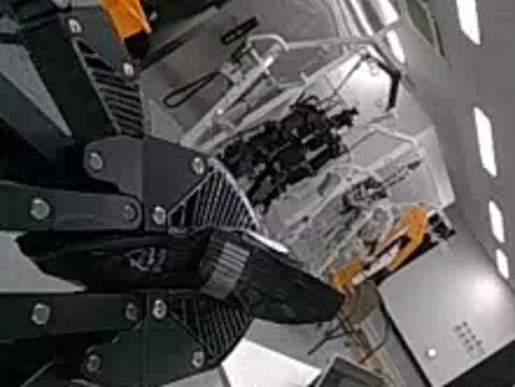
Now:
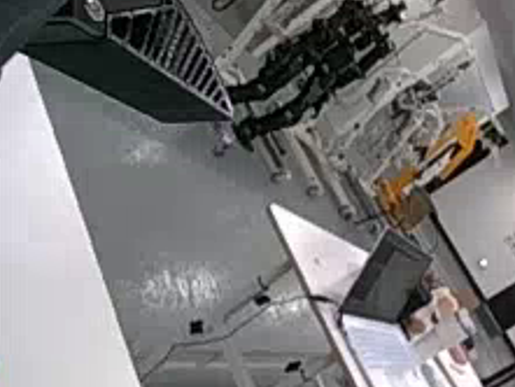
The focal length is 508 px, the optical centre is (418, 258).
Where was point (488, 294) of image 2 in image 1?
[436, 385]
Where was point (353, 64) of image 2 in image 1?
[304, 162]
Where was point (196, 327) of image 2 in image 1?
out of view
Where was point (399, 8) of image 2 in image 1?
[351, 113]
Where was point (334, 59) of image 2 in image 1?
[286, 158]
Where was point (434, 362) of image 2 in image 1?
out of view
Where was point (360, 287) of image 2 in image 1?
out of view
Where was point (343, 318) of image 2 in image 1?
out of view
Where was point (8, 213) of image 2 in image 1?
out of view
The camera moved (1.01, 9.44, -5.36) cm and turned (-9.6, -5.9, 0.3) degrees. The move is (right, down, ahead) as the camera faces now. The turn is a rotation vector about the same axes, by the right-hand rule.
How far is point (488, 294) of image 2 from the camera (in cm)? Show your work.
Match in image 1: (436, 385)
Lens distortion: small
Without the rotation = (436, 385) rotated by (9.6, 5.9, -0.3) degrees = (488, 298)
Disparity in y = 298 - 294 = 4 px, too small to triangulate
Depth by eye ≈ 895.8 cm
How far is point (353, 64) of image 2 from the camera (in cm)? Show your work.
Match in image 1: (304, 162)
Lens distortion: small
Without the rotation = (304, 162) rotated by (9.6, 5.9, -0.3) degrees = (353, 73)
Disparity in y = 73 - 64 = 9 px, too small to triangulate
Depth by eye ≈ 323.3 cm
